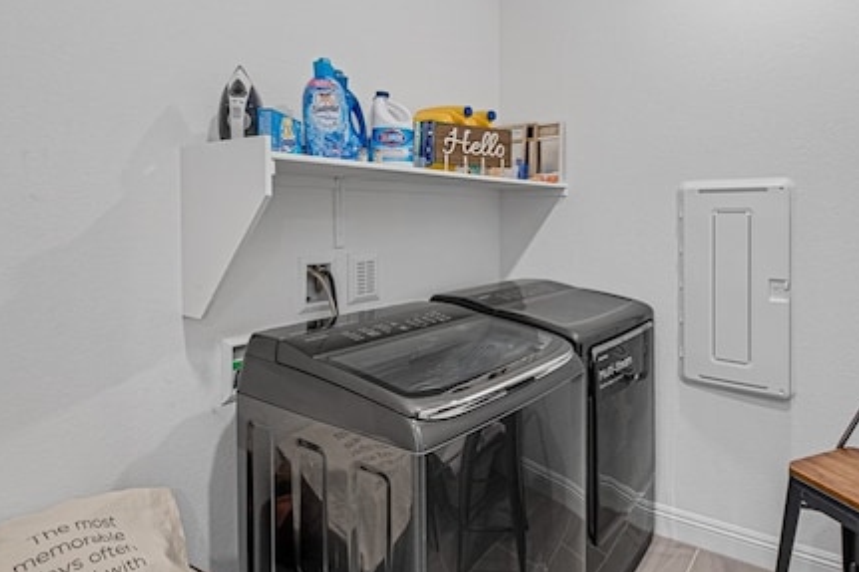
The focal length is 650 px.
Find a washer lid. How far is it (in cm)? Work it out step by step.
Position in the image: (425, 357)
Edges: (276, 355), (569, 359)
Size in the image = √((569 − 276)² + (359 − 355)²) = 293 px
Actual size ≈ 67.6 cm
Distance from the camera = focal length × actual size / size in the image = 650 × 67.6 / 293 = 150.0 cm
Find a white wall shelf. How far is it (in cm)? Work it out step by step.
Position in the image: (252, 184)
Edges: (180, 216), (563, 184)
Size in the image = √((563 − 180)² + (216 − 184)²) = 384 px
Actual size ≈ 88.5 cm
Distance from the camera = focal length × actual size / size in the image = 650 × 88.5 / 384 = 149.8 cm
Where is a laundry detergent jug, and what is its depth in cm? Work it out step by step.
Position in the image: (331, 114)
Edges: (319, 58), (339, 158)
Size in the image = √((339 − 319)² + (158 − 58)²) = 102 px
Actual size ≈ 25.7 cm
Distance from the camera = focal length × actual size / size in the image = 650 × 25.7 / 102 = 163.8 cm
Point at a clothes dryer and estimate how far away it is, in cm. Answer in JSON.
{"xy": [608, 411], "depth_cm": 196.9}
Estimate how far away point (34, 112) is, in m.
1.332
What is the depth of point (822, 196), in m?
2.030
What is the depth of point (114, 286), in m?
1.448
